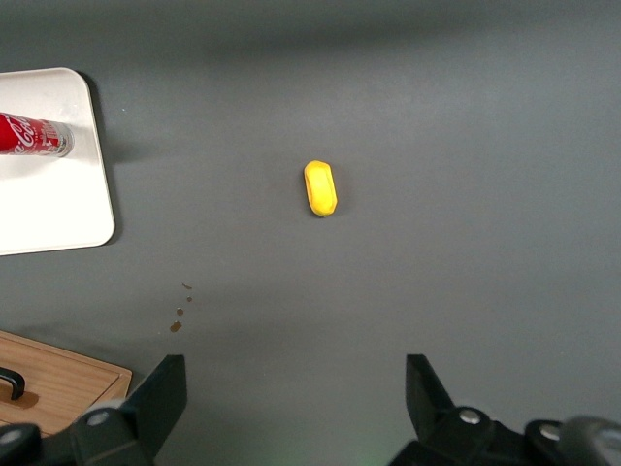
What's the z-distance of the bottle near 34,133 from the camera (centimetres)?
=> Looks like 49 cm.
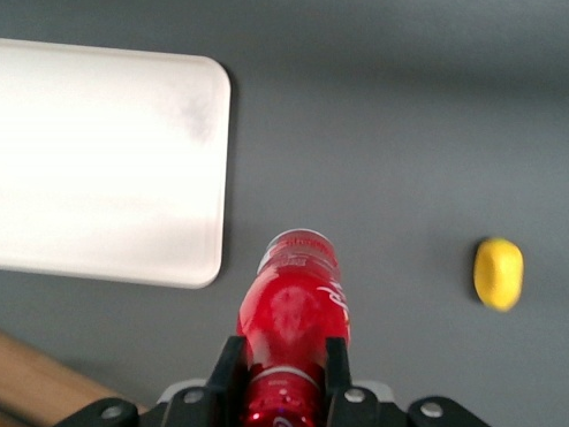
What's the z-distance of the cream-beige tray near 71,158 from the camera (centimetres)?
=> Looks like 53 cm.
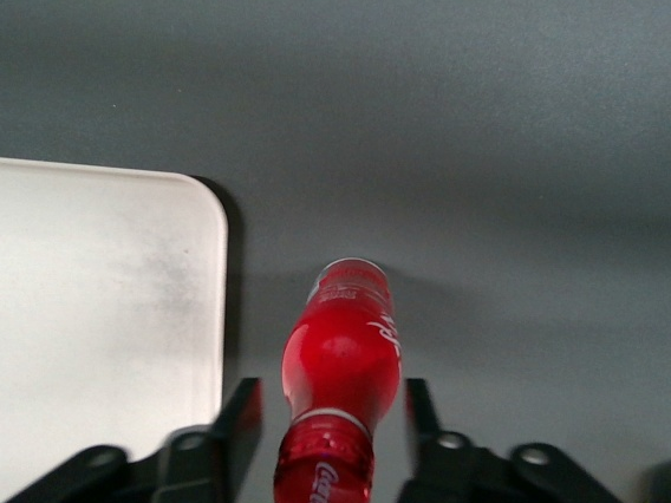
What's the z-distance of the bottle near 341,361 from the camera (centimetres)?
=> Looks like 16 cm.
